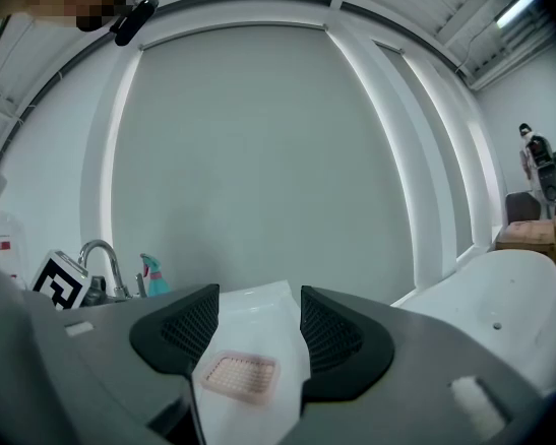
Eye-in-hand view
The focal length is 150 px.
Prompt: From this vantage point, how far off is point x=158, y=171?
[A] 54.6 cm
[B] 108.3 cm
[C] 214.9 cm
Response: [A]

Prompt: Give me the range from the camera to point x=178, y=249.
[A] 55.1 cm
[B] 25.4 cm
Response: [A]

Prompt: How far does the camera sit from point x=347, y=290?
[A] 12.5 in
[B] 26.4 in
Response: [B]

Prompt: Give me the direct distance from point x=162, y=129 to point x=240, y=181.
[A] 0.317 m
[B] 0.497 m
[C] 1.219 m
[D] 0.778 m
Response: [B]

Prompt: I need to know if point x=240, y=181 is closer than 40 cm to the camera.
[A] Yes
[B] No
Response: [B]

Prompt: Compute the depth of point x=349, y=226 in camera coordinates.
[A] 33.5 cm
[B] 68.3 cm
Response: [B]

